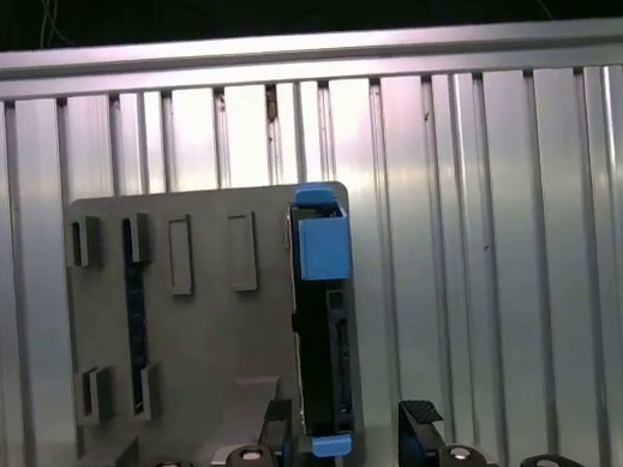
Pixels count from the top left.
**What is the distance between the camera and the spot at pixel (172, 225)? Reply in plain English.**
The camera sees the spot at pixel (172, 225) at a depth of 34.5cm.

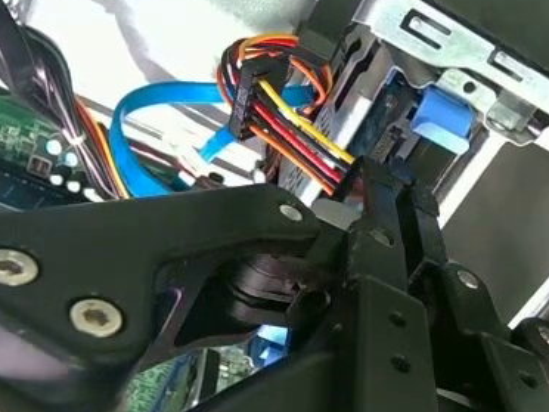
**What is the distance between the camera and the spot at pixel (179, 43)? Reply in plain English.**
The camera sees the spot at pixel (179, 43) at a depth of 31.5cm.

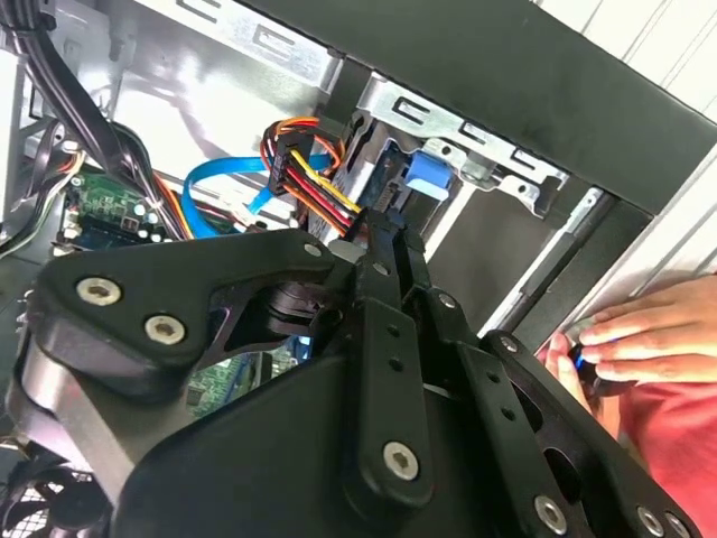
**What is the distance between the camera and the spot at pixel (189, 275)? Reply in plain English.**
The camera sees the spot at pixel (189, 275) at a depth of 8.2cm.

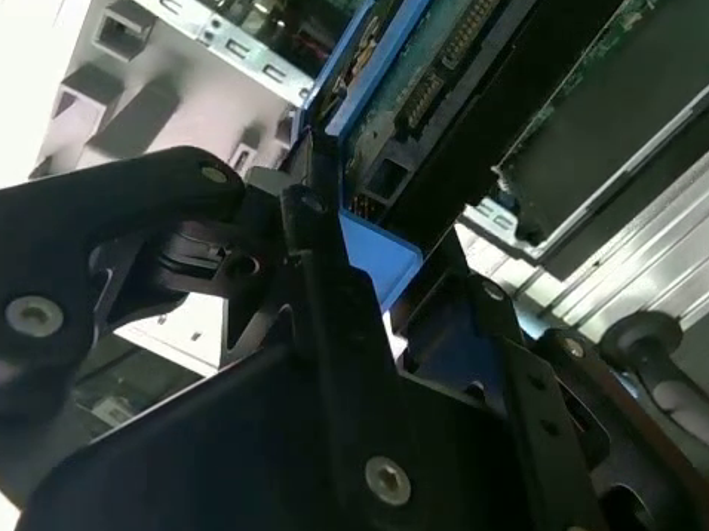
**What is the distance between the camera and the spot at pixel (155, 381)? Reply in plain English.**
The camera sees the spot at pixel (155, 381) at a depth of 181.5cm.

